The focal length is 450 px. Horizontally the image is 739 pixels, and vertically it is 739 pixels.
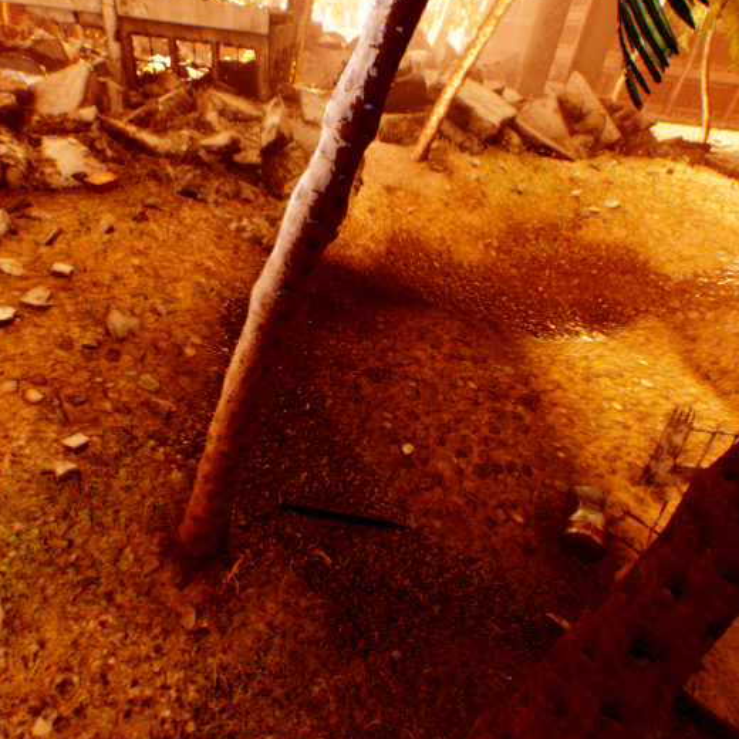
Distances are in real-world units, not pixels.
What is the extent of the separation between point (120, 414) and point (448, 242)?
32.7 ft

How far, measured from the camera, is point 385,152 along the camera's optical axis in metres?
14.0

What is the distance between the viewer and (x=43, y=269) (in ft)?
23.0

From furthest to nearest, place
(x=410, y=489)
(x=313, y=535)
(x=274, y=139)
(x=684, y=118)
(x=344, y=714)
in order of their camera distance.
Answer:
(x=684, y=118) → (x=274, y=139) → (x=410, y=489) → (x=313, y=535) → (x=344, y=714)

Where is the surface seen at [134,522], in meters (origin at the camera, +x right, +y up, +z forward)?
(-2.50, -1.62, 4.73)

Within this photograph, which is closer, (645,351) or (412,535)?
(412,535)

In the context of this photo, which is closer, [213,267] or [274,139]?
[213,267]

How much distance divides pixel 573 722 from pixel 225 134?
11.5m

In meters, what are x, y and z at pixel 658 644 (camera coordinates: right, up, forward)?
(1.16, -1.11, 1.89)

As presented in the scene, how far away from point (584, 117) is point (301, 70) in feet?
49.2

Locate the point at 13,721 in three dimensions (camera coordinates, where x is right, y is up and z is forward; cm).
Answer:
(-258, -254, 321)

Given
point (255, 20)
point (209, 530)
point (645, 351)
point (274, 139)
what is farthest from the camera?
point (255, 20)

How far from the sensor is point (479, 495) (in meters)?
7.33

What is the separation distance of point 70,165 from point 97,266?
12.7ft

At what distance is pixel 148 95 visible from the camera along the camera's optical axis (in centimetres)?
1563

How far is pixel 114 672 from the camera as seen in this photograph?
359cm

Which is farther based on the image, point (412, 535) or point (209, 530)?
point (412, 535)

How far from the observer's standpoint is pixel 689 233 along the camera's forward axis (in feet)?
46.7

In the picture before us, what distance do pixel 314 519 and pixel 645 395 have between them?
8509mm

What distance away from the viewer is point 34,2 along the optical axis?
45.5ft

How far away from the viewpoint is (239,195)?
10.9 meters

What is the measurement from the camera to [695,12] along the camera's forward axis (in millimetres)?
22017

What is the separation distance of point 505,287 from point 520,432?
5.52 m
